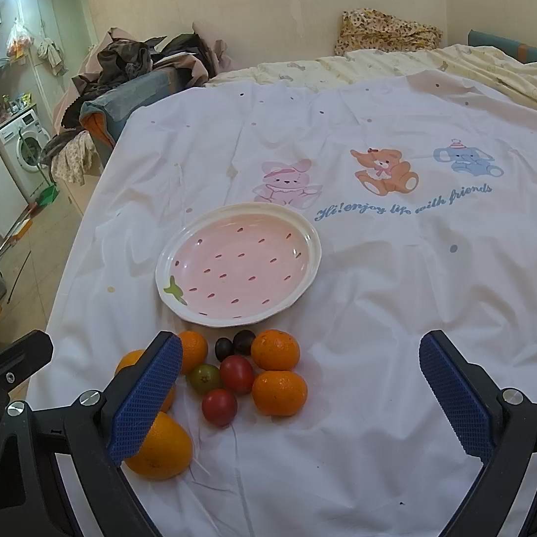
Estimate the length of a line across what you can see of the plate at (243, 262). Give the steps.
Real size ≈ 19.8 cm
Edge pixels: (163, 302), (313, 227)
Apparent size = sqrt((313 - 163)^2 + (302 - 227)^2) = 168 px
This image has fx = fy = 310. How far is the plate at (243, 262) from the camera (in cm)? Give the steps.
Depth = focal length * real size / apparent size = 310 * 19.8 / 168 = 36.5 cm
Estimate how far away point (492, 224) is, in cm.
33.3
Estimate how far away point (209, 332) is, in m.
0.30
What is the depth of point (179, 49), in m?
1.10
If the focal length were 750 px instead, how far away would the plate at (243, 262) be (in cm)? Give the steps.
Depth = focal length * real size / apparent size = 750 * 19.8 / 168 = 88.4 cm
